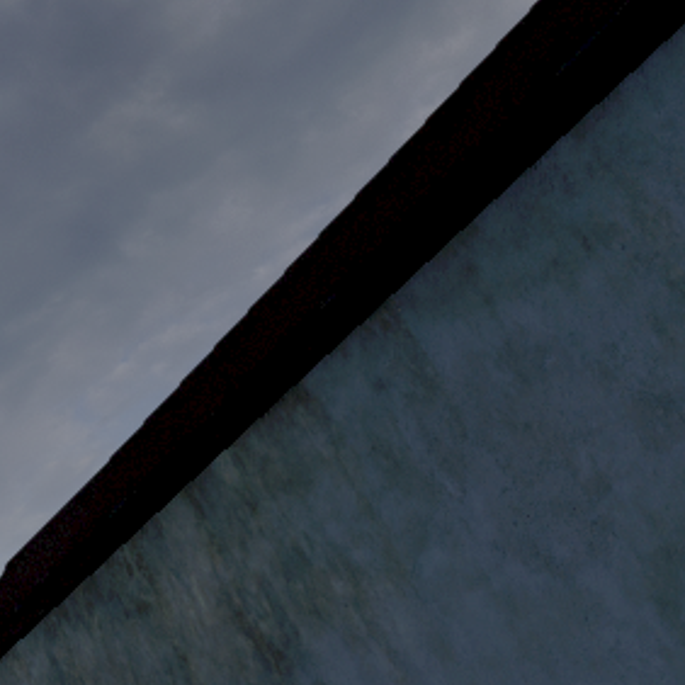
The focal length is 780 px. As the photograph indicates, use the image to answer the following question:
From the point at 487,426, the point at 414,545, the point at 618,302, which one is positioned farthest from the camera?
the point at 414,545

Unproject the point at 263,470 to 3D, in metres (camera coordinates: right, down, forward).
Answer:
(-0.24, 0.40, 2.83)

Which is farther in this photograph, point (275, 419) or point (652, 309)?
point (275, 419)

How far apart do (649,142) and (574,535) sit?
1.03 meters

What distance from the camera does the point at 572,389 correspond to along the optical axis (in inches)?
76.9

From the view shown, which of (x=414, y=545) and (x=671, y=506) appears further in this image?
(x=414, y=545)

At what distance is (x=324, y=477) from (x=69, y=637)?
6.21 ft

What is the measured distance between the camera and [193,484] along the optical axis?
3.11 meters

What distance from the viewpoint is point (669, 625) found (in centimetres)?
192

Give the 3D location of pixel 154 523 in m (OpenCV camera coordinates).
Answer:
(-0.68, 0.66, 3.33)

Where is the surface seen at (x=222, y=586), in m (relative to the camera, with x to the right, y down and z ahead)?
(-0.39, 0.84, 3.11)

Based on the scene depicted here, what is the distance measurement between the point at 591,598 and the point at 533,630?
0.73 feet

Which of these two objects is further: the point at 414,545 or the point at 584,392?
the point at 414,545

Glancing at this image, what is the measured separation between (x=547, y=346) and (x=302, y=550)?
1.21 meters

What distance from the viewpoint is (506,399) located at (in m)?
2.10

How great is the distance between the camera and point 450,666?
8.00ft

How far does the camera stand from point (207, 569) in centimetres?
315

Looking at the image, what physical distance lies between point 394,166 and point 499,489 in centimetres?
92

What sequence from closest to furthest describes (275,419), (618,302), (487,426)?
(618,302)
(487,426)
(275,419)

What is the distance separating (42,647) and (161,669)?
911 mm

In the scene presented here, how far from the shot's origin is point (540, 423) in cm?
204

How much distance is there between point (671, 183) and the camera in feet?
5.42

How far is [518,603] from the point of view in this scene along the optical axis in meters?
2.22
